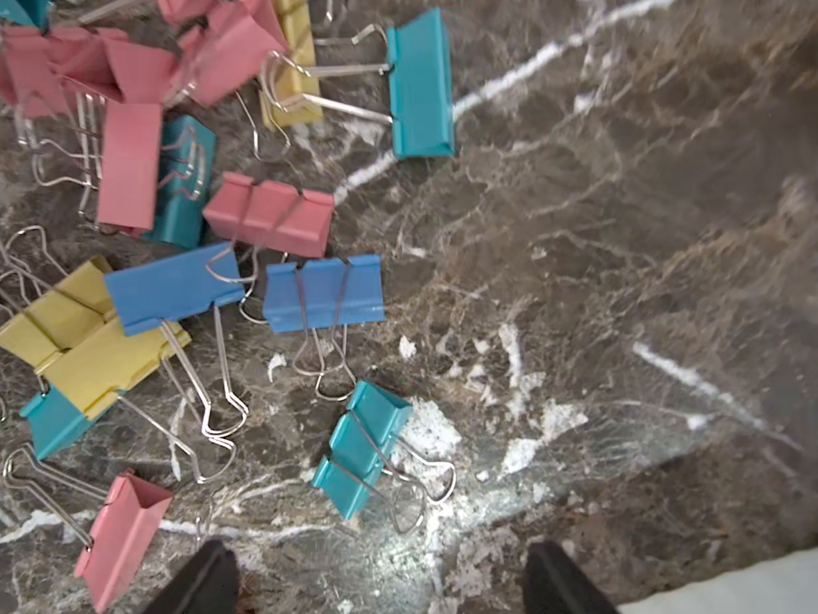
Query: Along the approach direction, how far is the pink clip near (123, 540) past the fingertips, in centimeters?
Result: 7.2cm
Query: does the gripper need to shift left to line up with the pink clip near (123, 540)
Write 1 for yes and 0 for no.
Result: 1
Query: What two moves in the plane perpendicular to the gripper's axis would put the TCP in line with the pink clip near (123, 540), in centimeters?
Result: 11.3cm to the left; 8.6cm down
